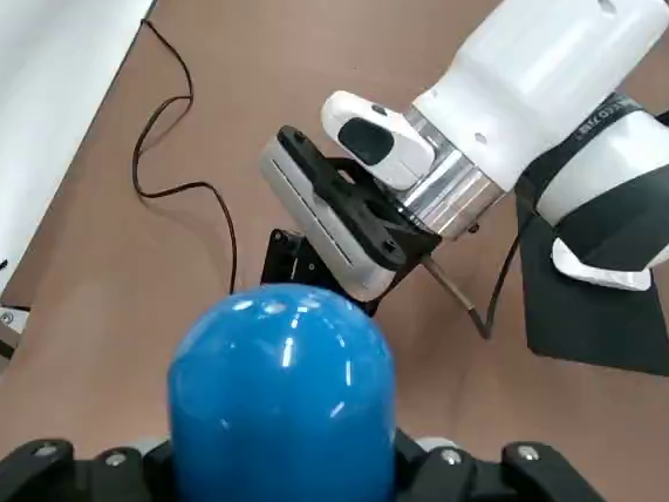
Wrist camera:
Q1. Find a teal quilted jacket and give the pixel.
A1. not in view

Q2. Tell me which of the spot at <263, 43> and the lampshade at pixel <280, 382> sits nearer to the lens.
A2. the lampshade at pixel <280, 382>

